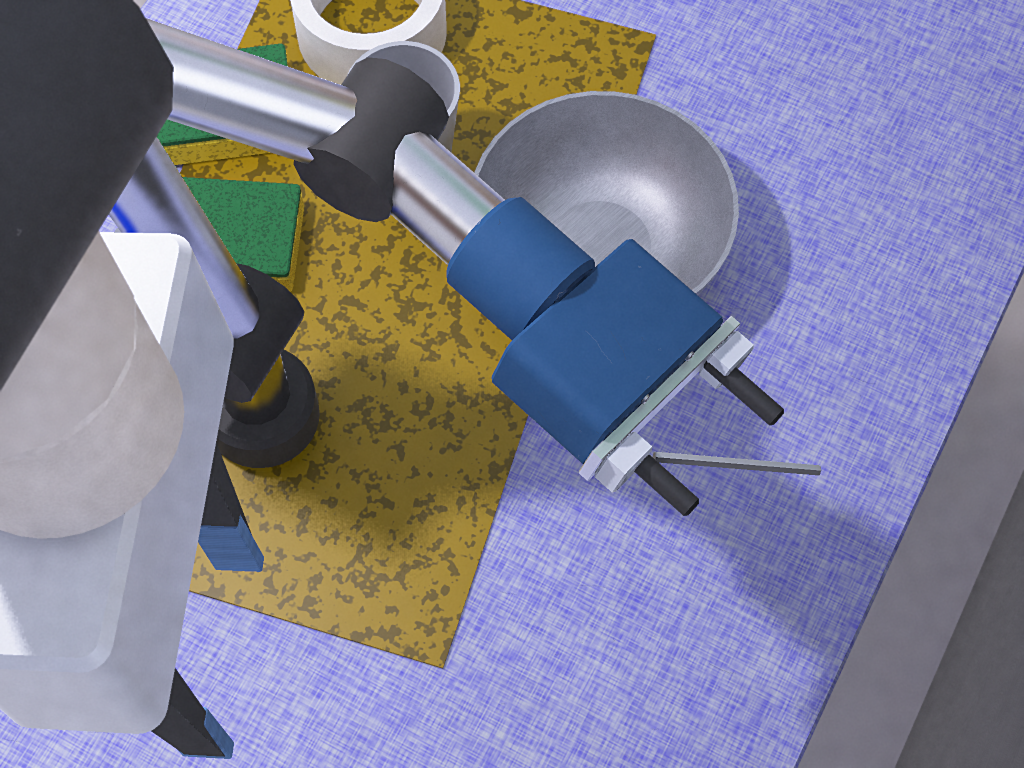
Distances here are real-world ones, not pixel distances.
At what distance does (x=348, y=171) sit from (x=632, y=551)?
33.1 centimetres

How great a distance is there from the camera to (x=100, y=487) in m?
0.432

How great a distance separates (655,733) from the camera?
38.08 inches

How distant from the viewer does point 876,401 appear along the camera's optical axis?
1.055 m

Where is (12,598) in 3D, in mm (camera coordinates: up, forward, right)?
(-55, 442, -127)

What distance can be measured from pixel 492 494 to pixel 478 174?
19.5 centimetres

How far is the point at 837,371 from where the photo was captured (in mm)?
1063

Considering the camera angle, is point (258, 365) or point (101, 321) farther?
point (258, 365)

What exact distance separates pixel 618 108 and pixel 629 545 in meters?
0.277

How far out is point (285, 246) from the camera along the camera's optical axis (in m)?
1.067

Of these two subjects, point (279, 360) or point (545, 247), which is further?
point (279, 360)

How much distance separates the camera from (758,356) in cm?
106.7

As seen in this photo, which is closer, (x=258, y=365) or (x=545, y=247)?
(x=545, y=247)

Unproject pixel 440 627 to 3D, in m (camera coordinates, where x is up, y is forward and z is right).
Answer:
(-0.139, 0.990, -0.041)

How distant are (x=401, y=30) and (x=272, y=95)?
353mm

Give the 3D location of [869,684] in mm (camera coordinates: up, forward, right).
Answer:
(-313, 1811, 373)

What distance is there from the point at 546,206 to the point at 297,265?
0.162 metres

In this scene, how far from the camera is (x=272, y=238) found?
1.069 metres

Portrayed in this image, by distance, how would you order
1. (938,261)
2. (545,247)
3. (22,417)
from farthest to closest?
1. (938,261)
2. (545,247)
3. (22,417)

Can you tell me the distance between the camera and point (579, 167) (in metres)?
1.108

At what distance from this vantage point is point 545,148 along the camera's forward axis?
1.098 m

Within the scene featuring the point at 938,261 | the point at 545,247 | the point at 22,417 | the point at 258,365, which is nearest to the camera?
the point at 22,417

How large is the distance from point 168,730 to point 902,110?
750mm
